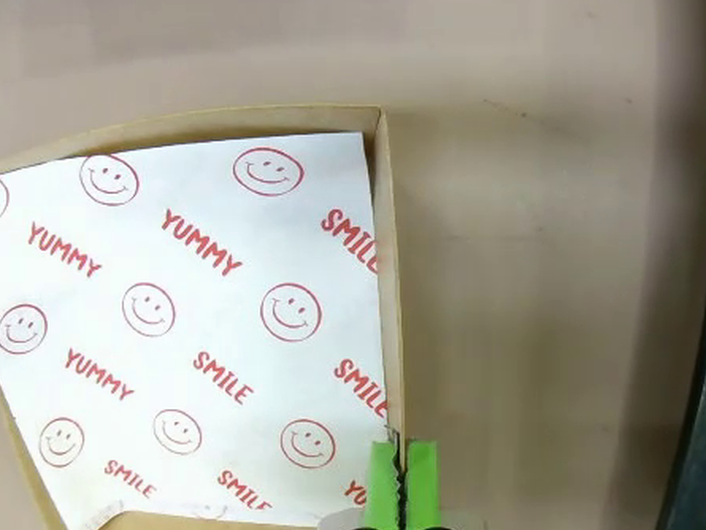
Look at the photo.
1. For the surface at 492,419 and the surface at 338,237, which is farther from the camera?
the surface at 492,419
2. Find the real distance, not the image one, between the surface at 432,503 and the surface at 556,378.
62 millimeters
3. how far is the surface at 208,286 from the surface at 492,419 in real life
89 millimeters
